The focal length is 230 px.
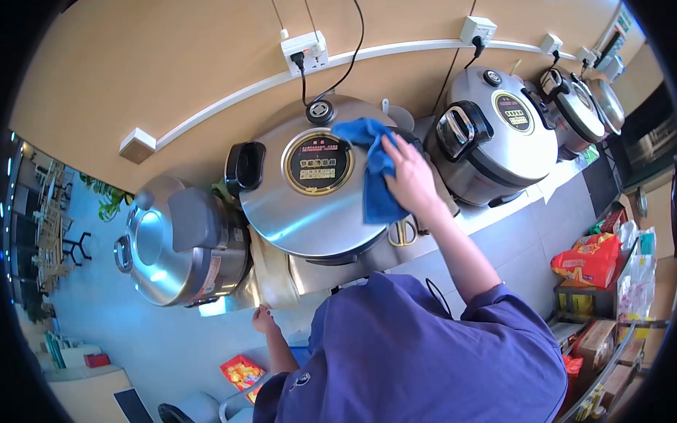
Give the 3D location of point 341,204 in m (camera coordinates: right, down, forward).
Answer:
(0.009, -0.022, 0.735)

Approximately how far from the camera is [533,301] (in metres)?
1.19

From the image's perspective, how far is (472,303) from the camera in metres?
0.34

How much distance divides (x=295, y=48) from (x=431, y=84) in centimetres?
50.4

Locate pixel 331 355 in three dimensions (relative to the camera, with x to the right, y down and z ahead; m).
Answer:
(-0.010, 0.192, 0.255)

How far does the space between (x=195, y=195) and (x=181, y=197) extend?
0.04 meters

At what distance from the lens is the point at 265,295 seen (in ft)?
2.32

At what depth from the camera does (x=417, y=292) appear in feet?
1.44

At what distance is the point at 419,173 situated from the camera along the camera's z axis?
380 mm

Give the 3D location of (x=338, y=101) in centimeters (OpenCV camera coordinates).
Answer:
(-0.2, -28.6, 53.8)

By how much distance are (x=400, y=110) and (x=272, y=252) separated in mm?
641

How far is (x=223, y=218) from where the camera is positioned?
0.55 m

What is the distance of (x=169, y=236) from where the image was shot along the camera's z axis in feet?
1.49

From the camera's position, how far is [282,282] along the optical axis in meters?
0.72

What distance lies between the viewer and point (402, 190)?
0.39m

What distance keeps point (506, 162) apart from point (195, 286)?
93.0 cm

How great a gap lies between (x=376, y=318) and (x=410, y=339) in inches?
3.60
